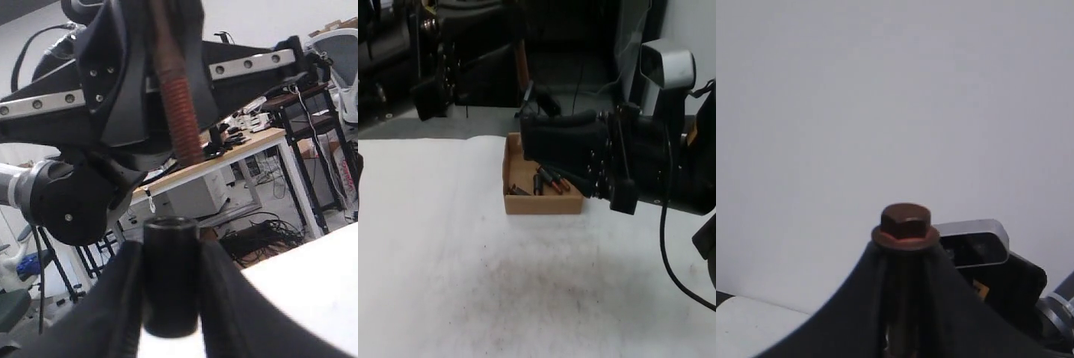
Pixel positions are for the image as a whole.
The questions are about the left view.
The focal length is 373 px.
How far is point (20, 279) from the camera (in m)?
2.173
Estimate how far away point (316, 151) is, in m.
2.240
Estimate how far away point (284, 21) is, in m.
3.752
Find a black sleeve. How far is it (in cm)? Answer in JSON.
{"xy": [169, 284], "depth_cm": 10.8}
